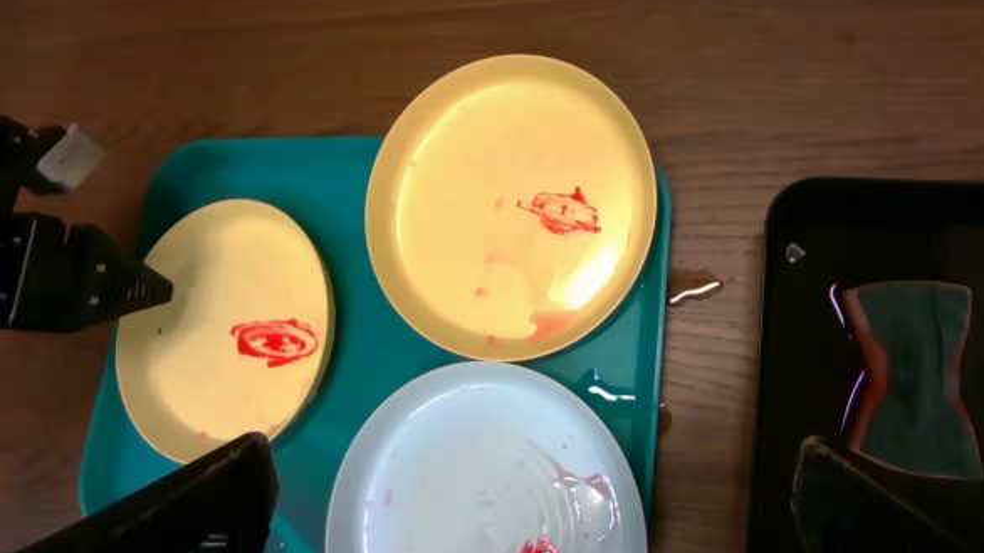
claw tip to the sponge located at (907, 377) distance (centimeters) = 26.4
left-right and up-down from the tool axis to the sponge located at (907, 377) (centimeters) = right by 19.0; down by 9.5
